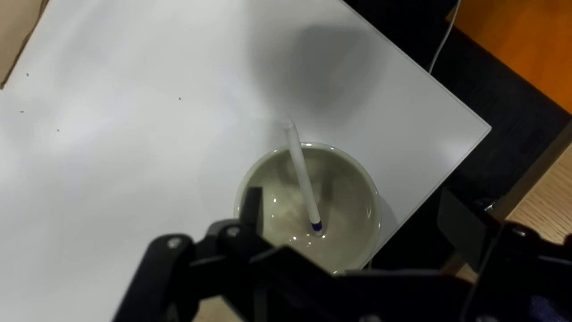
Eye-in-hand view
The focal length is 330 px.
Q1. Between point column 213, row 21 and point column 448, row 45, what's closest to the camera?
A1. point column 213, row 21

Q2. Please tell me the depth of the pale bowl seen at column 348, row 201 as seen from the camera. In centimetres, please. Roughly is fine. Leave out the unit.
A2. 33

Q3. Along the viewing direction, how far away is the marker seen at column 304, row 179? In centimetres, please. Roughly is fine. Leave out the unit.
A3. 30

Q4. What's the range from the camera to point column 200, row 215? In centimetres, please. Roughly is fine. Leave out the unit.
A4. 36

